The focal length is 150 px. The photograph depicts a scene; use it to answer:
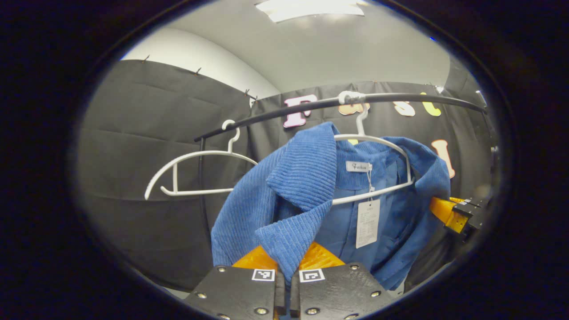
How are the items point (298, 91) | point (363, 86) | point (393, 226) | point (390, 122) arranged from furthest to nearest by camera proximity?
point (298, 91) > point (363, 86) > point (390, 122) > point (393, 226)

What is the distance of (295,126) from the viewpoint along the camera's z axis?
1005 millimetres

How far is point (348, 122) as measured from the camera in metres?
0.86

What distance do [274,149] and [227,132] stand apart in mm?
389

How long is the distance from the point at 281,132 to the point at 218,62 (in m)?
1.25

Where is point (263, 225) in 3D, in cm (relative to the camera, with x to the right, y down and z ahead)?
(-2.0, 6.9, 12.1)

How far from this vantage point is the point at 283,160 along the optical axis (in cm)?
13.1

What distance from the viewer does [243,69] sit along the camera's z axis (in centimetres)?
151.4

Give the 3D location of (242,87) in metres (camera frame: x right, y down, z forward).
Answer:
(-0.514, -1.031, 1.482)

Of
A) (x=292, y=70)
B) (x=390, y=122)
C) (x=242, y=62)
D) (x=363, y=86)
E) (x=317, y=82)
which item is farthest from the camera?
(x=317, y=82)

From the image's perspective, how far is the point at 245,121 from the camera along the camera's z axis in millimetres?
306

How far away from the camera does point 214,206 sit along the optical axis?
80.6 cm

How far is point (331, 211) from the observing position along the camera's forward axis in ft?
0.57

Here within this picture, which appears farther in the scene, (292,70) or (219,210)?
(292,70)

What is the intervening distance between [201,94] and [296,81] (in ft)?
6.42

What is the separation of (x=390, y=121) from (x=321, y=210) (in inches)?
37.43

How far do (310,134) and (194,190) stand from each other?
86.3 centimetres

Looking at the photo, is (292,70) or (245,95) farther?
(292,70)

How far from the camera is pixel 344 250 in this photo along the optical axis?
16.9 centimetres

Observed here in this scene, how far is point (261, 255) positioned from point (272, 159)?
0.341 feet

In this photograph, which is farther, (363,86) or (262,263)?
(363,86)

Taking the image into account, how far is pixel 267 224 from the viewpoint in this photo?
0.12 metres

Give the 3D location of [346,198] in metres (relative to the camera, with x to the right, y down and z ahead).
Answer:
(0.082, 0.056, 0.171)
